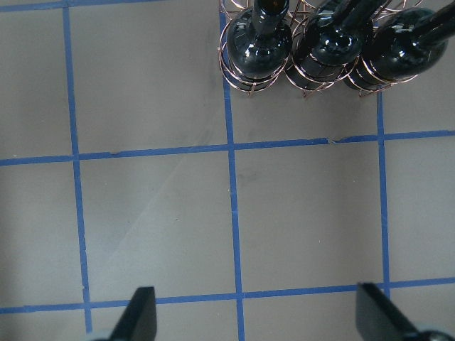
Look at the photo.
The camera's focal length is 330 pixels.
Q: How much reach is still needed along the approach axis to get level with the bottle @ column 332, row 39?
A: 19.3 cm.
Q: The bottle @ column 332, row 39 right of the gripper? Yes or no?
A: Yes.
